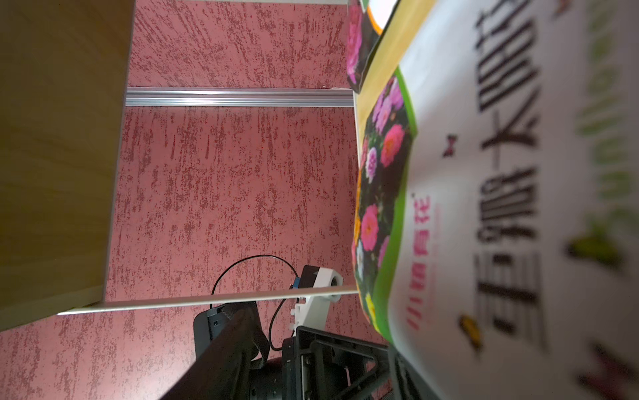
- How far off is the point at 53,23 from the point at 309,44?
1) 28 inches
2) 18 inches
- 2) 18 inches
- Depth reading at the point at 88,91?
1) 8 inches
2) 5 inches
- 2) 5 inches
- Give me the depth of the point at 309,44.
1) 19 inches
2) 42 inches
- 1) 19 inches
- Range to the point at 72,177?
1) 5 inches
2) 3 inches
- 1) 5 inches
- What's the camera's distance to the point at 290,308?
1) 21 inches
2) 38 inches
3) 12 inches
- 1) 21 inches
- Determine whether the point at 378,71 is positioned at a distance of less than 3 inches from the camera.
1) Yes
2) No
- 2) No
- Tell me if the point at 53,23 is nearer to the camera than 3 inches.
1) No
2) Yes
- 1) No
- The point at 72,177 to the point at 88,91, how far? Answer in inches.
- 2 inches
